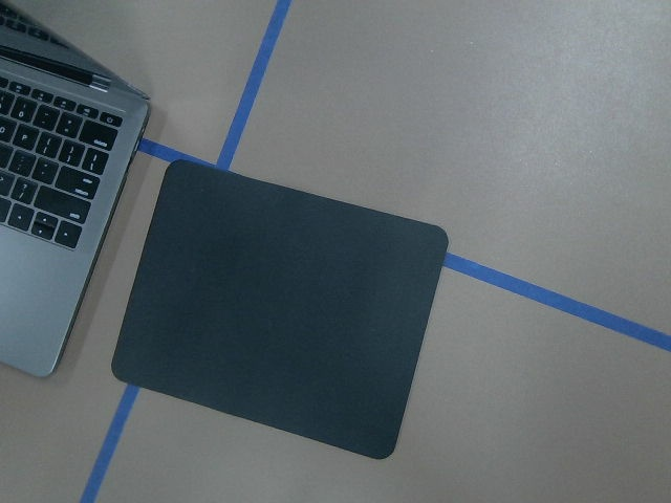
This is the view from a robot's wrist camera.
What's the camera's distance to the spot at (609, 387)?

324 mm

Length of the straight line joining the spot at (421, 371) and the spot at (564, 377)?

96 mm

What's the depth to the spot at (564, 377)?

327 mm

